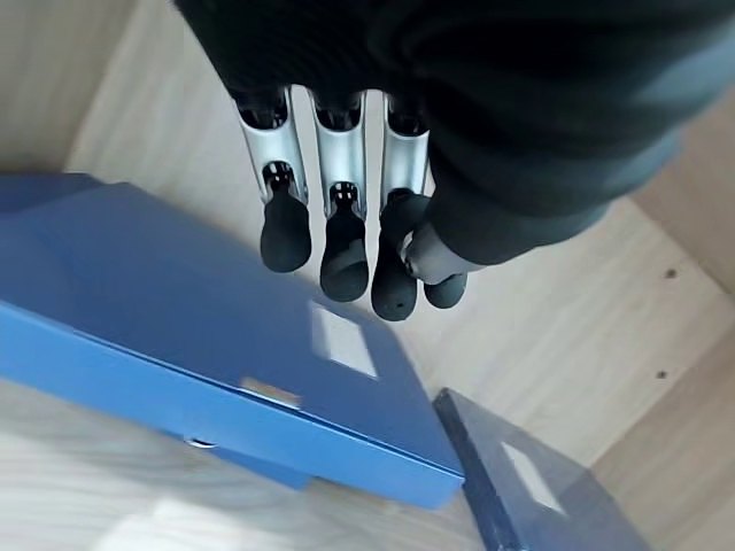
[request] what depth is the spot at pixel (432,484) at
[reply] Somewhere near 25.4 centimetres.
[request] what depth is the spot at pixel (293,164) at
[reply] Somewhere near 12.6 centimetres.
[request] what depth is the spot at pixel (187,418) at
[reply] Somewhere near 20.1 centimetres.
